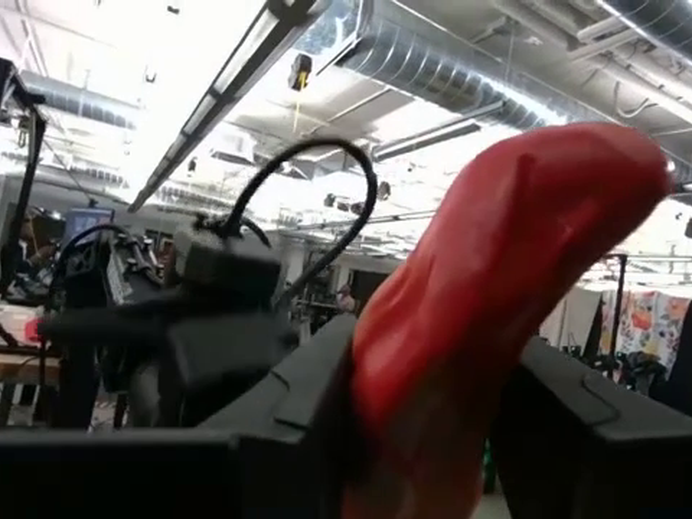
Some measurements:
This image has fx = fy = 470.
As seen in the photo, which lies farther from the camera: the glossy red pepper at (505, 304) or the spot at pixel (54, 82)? the spot at pixel (54, 82)
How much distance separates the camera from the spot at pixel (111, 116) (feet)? about 15.0 feet
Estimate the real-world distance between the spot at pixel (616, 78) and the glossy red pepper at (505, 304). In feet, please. about 13.0 feet
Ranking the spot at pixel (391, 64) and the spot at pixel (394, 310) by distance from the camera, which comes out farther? the spot at pixel (391, 64)
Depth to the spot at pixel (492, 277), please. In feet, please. about 0.2 feet
